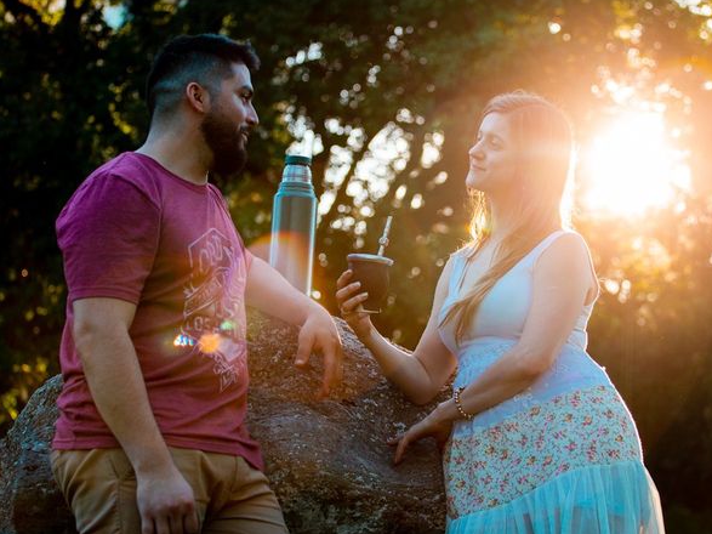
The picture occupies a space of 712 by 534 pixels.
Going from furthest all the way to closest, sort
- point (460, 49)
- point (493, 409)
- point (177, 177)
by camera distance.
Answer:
1. point (460, 49)
2. point (493, 409)
3. point (177, 177)

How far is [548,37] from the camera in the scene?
1387 cm

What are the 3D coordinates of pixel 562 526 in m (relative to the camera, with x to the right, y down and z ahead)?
(0.64, 0.81, 3.11)

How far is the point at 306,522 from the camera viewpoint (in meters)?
3.65

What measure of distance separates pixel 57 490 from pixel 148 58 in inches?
451

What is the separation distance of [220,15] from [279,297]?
11515 millimetres

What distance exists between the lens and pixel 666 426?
15757 mm

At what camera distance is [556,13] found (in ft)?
48.1

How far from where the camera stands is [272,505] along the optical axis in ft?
9.65

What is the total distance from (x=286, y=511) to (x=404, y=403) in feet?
2.21

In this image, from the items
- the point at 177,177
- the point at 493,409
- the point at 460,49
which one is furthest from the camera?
the point at 460,49

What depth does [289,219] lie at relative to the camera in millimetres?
3734

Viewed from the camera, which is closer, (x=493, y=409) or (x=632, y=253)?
(x=493, y=409)

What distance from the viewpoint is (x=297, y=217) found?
3737 millimetres

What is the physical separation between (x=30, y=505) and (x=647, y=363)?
42.7ft

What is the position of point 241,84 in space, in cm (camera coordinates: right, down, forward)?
(-34, -55, 303)

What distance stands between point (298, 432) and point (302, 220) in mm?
789

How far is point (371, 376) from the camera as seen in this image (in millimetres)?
4035

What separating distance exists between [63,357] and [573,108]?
12376 mm

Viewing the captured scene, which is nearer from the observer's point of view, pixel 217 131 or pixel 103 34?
pixel 217 131

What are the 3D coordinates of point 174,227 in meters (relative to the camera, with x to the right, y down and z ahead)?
(-0.50, -0.11, 2.75)

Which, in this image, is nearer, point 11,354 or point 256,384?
point 256,384

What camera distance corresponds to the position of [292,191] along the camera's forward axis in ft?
12.2
